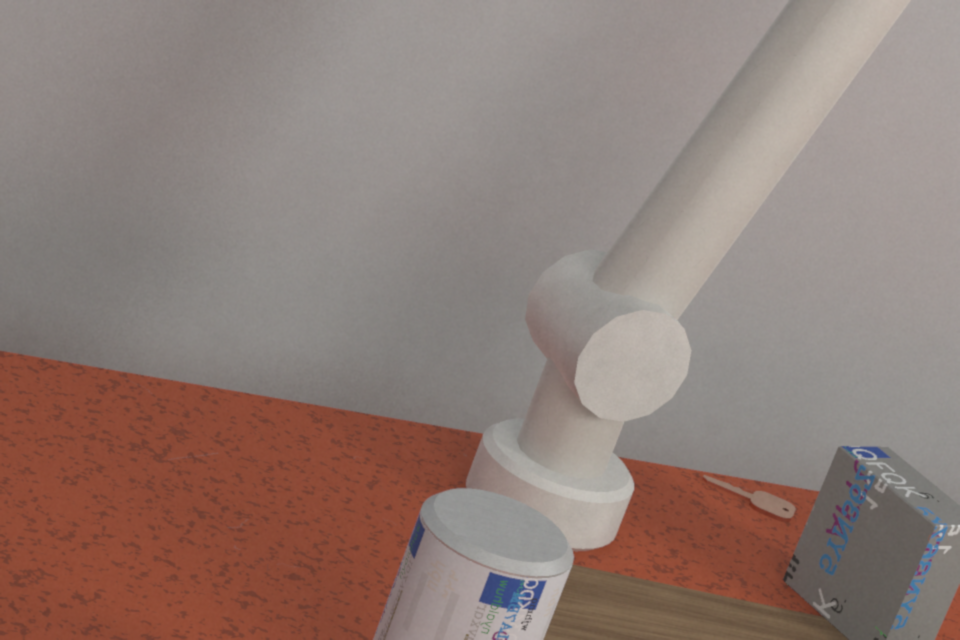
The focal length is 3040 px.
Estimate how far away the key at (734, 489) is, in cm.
166.1
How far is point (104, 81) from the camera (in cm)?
164.7
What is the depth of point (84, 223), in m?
1.68
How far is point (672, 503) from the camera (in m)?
1.64
